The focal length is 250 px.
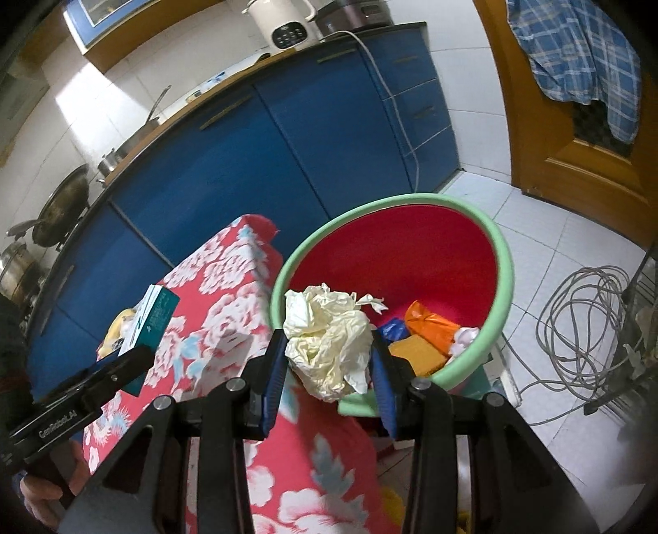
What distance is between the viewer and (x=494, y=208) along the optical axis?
0.86m

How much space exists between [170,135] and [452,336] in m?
0.72

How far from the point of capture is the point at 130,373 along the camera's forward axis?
0.12m

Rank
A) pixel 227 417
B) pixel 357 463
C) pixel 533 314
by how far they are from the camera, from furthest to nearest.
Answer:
pixel 533 314 → pixel 357 463 → pixel 227 417

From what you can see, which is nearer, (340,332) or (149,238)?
(340,332)

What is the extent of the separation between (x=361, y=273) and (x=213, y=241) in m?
0.28

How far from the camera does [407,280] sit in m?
0.39

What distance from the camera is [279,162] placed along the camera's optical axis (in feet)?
2.09

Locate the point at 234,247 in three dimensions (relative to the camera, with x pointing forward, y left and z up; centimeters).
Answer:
(37.7, 14.6, 3.9)

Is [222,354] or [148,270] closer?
[222,354]

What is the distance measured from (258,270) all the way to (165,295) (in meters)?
0.16

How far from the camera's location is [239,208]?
0.64m

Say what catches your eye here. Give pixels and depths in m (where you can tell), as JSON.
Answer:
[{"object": "bin", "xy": [501, 296], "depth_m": 0.156}, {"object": "box", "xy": [151, 321], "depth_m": 0.149}, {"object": "coiled cable", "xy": [584, 328]}, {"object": "crumpled cream paper ball", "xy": [329, 341], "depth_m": 0.100}]

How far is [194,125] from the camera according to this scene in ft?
1.55

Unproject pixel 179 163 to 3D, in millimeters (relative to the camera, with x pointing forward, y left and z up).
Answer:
(498, 361, 265)

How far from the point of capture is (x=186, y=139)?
480 mm

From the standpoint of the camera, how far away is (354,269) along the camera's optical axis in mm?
362

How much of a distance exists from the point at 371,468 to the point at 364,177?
2.648 ft
